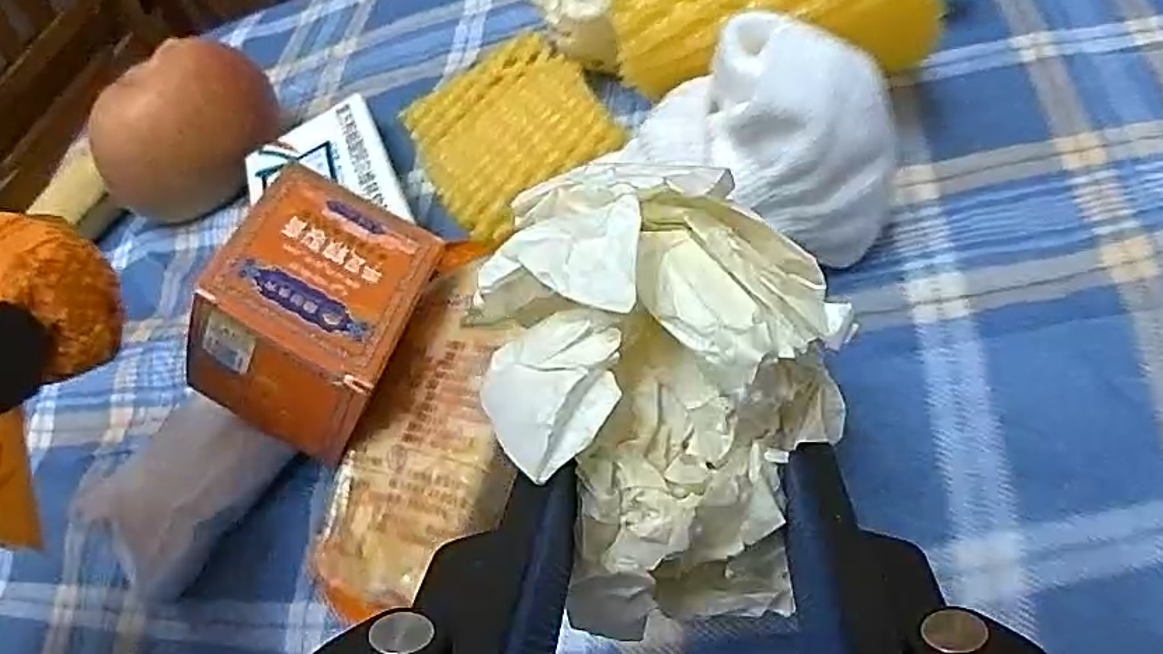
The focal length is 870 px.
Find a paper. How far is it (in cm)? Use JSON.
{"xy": [662, 364], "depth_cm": 11.3}
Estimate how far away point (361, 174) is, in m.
0.26
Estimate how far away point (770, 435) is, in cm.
11.5
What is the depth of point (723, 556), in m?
0.11
